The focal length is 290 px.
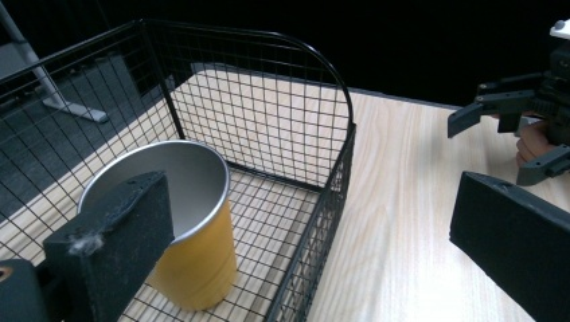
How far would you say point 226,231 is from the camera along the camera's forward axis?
17.9cm

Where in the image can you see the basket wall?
[336, 101]

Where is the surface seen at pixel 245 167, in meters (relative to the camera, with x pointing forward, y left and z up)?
(0.343, 0.047, -0.007)

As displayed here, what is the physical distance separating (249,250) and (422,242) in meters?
0.16

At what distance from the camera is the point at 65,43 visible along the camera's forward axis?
6.241ft

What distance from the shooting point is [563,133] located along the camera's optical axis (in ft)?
0.91

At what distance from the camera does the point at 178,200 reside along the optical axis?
0.23 meters

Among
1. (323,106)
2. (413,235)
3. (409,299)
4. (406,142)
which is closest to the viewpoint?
(409,299)

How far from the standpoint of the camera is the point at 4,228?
30.2cm

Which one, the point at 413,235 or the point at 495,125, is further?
the point at 495,125

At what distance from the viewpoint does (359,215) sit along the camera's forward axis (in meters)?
0.30

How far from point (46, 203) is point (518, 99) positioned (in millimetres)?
509

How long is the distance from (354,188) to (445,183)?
0.334ft

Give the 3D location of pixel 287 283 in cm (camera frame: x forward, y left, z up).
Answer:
(14.4, -0.1, -6.1)

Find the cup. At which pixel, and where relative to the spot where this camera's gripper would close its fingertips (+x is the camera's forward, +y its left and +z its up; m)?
(195, 256), offset (0.049, 0.060, -0.046)

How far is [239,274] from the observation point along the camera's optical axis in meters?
0.26

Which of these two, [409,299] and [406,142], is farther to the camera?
[406,142]

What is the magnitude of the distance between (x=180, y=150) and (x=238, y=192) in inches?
5.17

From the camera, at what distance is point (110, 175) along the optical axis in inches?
7.21
